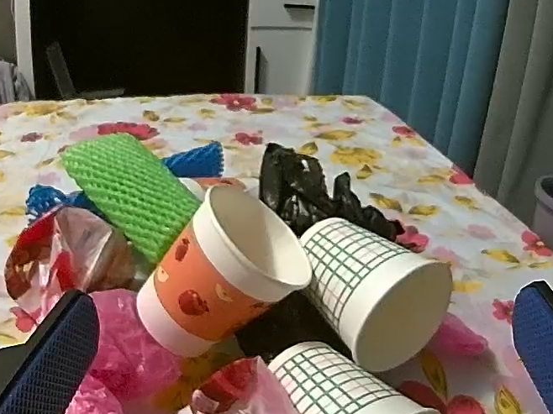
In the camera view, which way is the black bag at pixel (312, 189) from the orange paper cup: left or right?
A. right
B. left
A
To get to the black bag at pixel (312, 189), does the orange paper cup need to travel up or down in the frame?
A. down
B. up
B
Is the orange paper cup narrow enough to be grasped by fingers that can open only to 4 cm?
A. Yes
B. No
B
